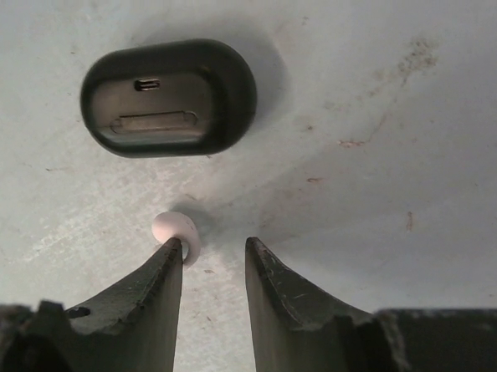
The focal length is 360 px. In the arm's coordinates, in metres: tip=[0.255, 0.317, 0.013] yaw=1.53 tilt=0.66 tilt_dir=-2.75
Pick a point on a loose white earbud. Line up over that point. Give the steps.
Loose white earbud: pixel (174, 229)
Spot straight below the gripper: (218, 237)
Error right in the picture ≈ -0.017 m
Error up in the picture ≈ 0.004 m
Picture right, in the arm's axes = (cos(yaw), sin(yaw)) = (cos(1.53), sin(1.53)) = (0.041, 0.999)
Picture up, in the arm's axes = (-sin(yaw), cos(yaw)) = (-0.999, 0.041)
Move = error right × picture right + error up × picture up = -0.017 × (0.041, 0.999) + 0.004 × (-0.999, 0.041) = (-0.005, -0.017) m
New position = tip + move = (0.255, 0.317) + (-0.005, -0.017) = (0.250, 0.300) m
Distance to move = √((-0.005)² + (-0.017)²) = 0.018 m
Lined up before moving (within 0.02 m)? 0.018 < 0.02, so yes
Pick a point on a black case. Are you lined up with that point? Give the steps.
Black case: pixel (168, 98)
Spot straight below the gripper: (218, 237)
Error right in the picture ≈ -0.008 m
Error up in the picture ≈ 0.059 m
Picture right, in the arm's axes = (cos(yaw), sin(yaw)) = (cos(1.53), sin(1.53)) = (0.041, 0.999)
Picture up, in the arm's axes = (-sin(yaw), cos(yaw)) = (-0.999, 0.041)
Move = error right × picture right + error up × picture up = -0.008 × (0.041, 0.999) + 0.059 × (-0.999, 0.041) = (-0.059, -0.006) m
New position = tip + move = (0.255, 0.317) + (-0.059, -0.006) = (0.196, 0.311) m
Distance to move = √((-0.059)² + (-0.006)²) = 0.059 m
Lined up (within 0.02 m)? 0.059 ≥ 0.02, so no
